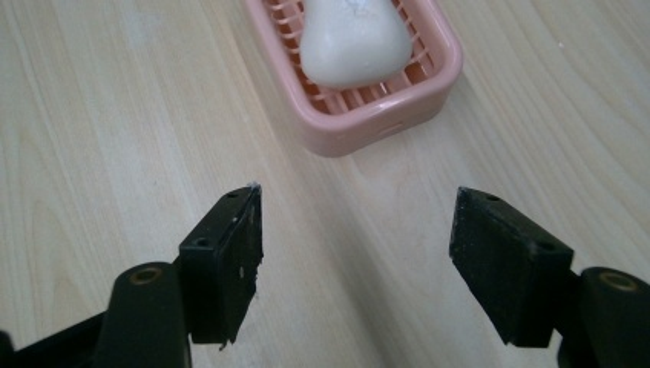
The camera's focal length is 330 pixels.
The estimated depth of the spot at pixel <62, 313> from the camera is 0.163 m.
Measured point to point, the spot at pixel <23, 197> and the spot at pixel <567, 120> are 0.296 m apart.
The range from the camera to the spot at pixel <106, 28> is 0.198 m.
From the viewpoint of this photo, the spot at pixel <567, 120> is 0.181 m away.
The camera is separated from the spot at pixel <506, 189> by 0.173 m.
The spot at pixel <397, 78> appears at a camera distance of 0.170 m.
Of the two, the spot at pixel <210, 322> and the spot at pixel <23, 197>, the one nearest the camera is the spot at pixel <210, 322>.
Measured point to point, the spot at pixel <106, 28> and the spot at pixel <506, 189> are 0.247 m apart.
